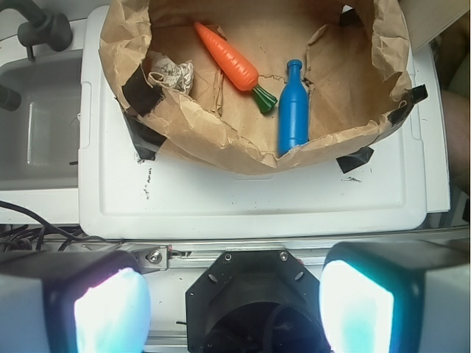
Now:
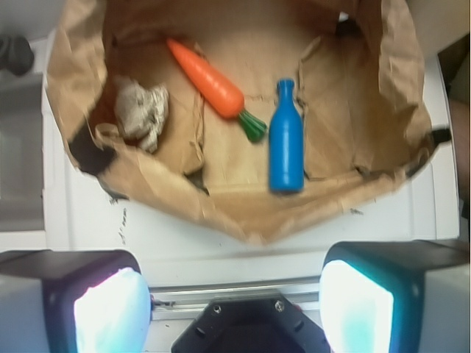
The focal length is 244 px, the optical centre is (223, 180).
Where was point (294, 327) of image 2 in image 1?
[295, 277]
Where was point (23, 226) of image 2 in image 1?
[55, 182]
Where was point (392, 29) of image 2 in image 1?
[382, 13]
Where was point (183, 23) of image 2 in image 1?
[208, 10]
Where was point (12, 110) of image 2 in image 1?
[50, 81]
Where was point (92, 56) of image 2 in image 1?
[140, 26]
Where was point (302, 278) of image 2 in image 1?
[304, 235]
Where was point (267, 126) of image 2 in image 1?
[277, 99]
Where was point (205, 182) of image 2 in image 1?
hidden
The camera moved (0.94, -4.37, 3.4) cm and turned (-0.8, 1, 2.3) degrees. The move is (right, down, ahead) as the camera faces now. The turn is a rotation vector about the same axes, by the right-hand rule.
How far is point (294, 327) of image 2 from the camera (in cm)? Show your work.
Same point in image 1: (295, 277)
Lens distortion: too large to triangulate
Estimated depth: about 22.1 cm
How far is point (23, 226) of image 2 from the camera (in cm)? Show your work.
Same point in image 1: (55, 182)
Lens distortion: too large to triangulate
Estimated depth: about 25.2 cm
